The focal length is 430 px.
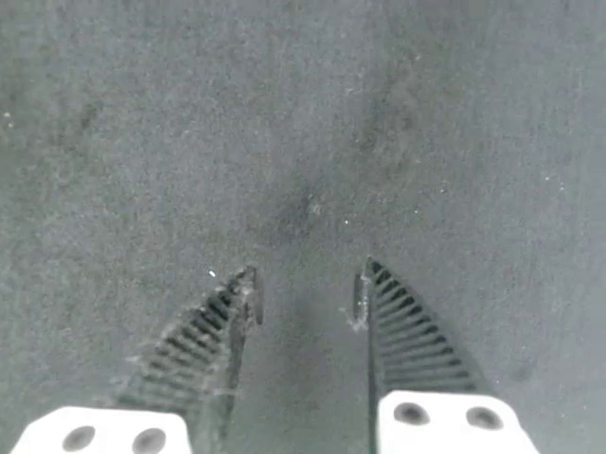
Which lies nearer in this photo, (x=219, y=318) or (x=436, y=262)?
(x=219, y=318)

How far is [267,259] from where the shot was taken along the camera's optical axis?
0.541 ft

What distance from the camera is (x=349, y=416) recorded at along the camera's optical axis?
190 millimetres

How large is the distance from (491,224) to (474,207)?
0.013 m

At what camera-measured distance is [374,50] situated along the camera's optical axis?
6.45 inches

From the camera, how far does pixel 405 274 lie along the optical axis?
0.187 metres

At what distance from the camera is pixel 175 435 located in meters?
0.072

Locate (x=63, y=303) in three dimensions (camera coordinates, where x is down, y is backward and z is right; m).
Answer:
(0.028, -0.145, -0.078)

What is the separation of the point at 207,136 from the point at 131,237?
0.044 meters

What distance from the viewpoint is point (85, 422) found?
74mm

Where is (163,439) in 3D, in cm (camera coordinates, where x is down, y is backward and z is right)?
(3.7, -7.3, -2.3)

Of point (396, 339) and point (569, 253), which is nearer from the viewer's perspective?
point (396, 339)

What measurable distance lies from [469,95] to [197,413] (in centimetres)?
16.2

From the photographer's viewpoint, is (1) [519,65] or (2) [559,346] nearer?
(1) [519,65]

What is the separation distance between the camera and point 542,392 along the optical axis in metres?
0.227

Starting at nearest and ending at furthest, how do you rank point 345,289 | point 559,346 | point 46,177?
point 46,177 < point 345,289 < point 559,346

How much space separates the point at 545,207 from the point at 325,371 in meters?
0.129

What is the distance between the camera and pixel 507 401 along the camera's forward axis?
0.718 ft

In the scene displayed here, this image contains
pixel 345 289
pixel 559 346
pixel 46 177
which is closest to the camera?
pixel 46 177

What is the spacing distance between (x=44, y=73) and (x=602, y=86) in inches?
9.19

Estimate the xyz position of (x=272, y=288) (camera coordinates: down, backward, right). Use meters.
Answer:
(0.027, -0.168, -0.010)

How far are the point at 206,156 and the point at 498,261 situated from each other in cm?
14.2

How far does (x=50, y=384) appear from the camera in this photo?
14.7 centimetres
